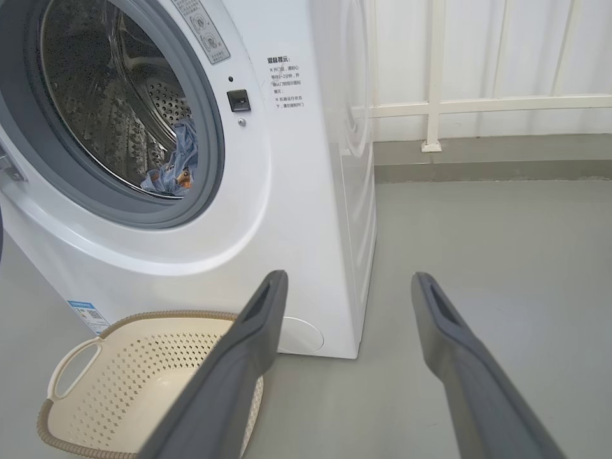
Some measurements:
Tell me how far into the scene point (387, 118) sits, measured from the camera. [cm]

About 110.7cm from the camera.

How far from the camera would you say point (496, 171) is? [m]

Somewhere near 0.994m.

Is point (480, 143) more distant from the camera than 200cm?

No

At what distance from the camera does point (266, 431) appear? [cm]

The depth is 47.5cm.

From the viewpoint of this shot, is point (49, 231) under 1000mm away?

Yes

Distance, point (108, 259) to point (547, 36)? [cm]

About 126.3cm apart.

